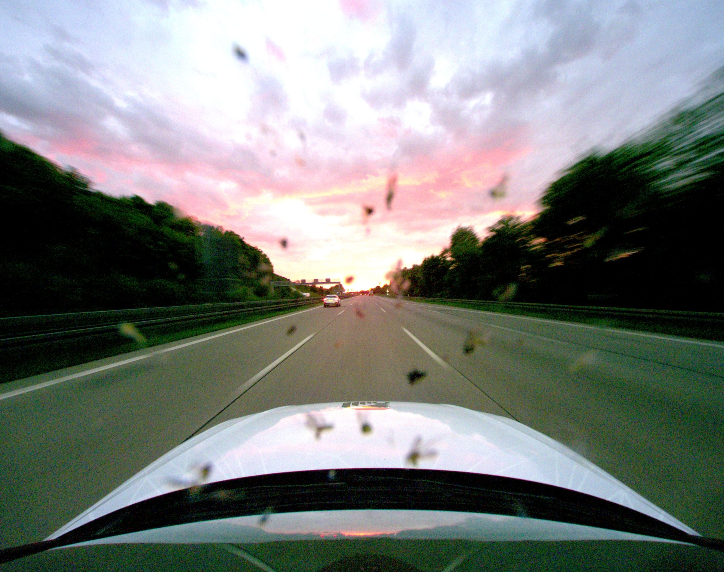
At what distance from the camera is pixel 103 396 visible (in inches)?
181

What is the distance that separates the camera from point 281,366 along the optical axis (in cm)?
628

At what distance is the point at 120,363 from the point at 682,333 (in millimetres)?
16123

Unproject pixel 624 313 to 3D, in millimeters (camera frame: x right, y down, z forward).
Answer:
(10627, 1091, 11777)

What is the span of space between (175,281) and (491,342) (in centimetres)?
6179

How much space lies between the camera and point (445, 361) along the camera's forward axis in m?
6.42

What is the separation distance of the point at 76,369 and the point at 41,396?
6.79ft

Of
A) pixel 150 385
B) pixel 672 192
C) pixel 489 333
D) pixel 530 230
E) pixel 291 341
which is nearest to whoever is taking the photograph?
pixel 150 385

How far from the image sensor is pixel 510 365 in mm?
5983

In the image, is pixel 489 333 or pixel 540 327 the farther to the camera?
pixel 540 327

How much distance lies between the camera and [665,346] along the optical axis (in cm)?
749

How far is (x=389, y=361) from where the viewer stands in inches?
257

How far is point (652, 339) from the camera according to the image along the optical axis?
8.46m

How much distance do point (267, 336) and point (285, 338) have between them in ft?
2.89

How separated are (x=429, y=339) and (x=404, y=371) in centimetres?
399

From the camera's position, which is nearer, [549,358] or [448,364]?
[448,364]

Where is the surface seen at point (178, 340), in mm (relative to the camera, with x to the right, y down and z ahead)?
(-6604, 1943, 10458)

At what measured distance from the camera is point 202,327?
12697 millimetres

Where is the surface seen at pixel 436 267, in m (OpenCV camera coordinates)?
(16.19, -3.93, 63.00)

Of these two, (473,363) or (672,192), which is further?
(672,192)

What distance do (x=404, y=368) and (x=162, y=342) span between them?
331 inches

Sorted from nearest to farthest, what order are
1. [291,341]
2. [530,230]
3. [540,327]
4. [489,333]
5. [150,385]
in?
[150,385] → [291,341] → [489,333] → [540,327] → [530,230]

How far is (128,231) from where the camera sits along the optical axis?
154 feet
